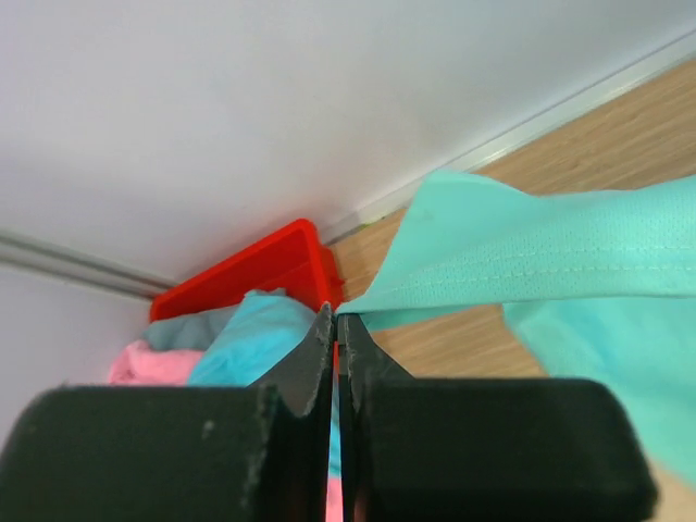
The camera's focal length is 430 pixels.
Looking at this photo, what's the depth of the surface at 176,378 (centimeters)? Estimated at 50.8 centimeters.
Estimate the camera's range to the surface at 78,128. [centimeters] Looks like 37.5 centimeters.
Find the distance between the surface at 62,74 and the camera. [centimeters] It's roughly 33.1 centimeters from the lens.
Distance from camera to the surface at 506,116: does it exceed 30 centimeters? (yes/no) yes
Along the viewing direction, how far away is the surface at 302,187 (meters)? It's about 0.522 meters away.
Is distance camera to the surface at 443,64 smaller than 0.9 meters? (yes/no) yes
